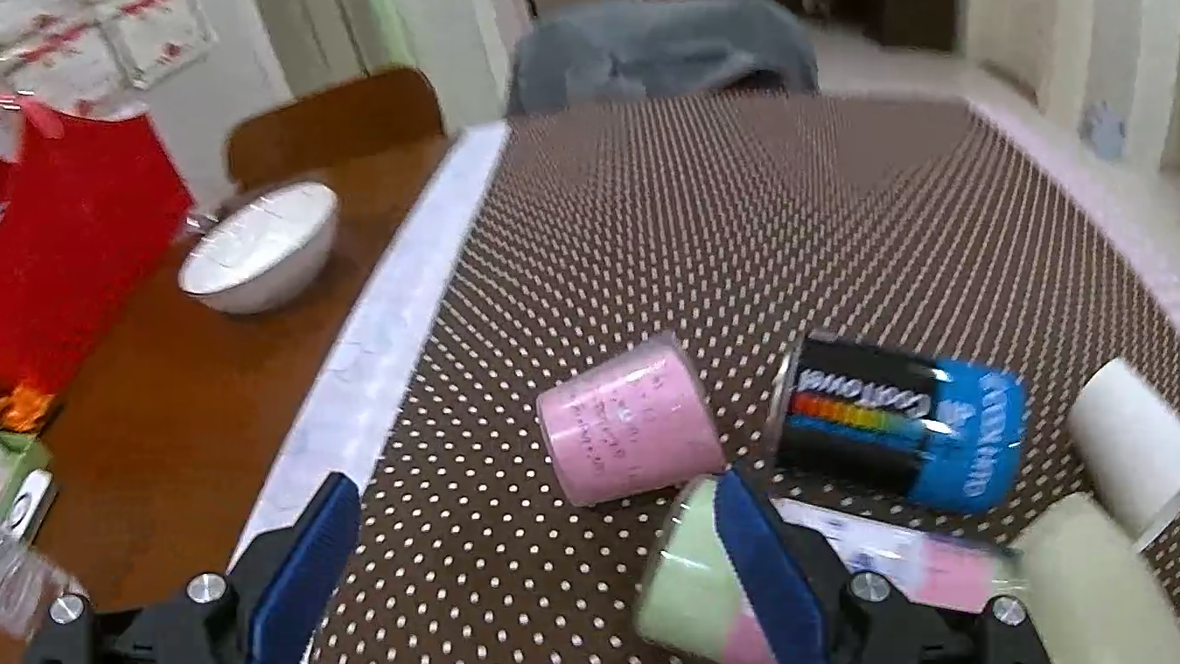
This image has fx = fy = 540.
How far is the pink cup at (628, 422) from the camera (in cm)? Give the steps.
Physical span ≈ 6.5 cm
Edge pixels: (547, 449), (704, 398)
Apparent span = sqrt((704 - 547)^2 + (449 - 398)^2) = 165 px
Depth = focal length * physical span / apparent span = 540 * 6.5 / 165 = 21.3 cm
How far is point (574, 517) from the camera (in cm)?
23.9
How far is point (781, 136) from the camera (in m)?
0.465
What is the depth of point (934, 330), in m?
0.257
